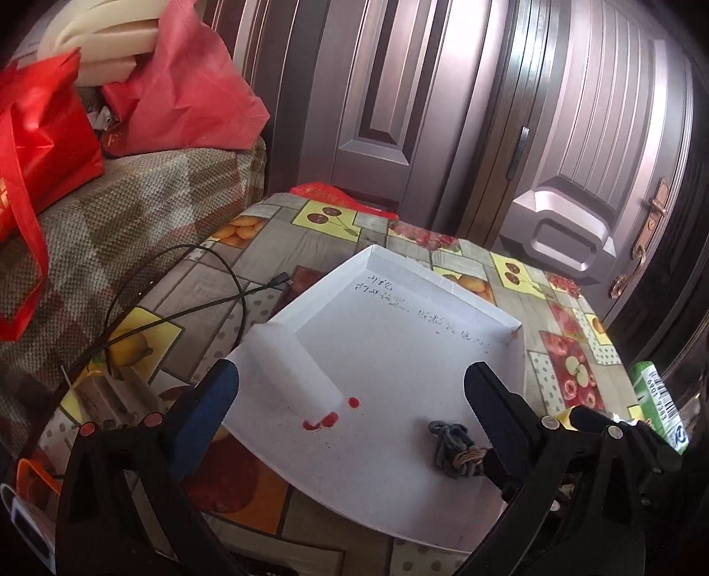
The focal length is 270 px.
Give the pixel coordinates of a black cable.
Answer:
(240, 290)

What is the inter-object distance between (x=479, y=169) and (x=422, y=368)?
51.8 centimetres

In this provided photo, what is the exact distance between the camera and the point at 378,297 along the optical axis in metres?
0.364

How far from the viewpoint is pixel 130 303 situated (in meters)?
0.329

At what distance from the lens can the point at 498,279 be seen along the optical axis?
488 mm

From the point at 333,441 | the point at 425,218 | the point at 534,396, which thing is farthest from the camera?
the point at 425,218

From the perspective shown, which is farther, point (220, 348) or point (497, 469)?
point (220, 348)

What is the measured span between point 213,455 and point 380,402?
159 millimetres

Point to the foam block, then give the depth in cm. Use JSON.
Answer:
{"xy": [294, 367], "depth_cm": 23.0}

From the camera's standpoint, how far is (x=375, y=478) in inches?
7.26

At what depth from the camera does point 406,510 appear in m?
0.164

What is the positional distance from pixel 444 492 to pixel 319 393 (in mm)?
145

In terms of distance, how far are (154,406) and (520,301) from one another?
568 mm

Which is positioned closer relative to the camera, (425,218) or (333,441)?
(333,441)

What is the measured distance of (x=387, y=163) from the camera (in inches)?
28.72

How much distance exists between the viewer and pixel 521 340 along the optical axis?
305mm

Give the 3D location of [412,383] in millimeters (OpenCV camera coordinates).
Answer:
(64, 97, 269)

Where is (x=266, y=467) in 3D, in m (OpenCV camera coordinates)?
(-0.067, 0.141, 0.177)

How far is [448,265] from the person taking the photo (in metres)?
0.477
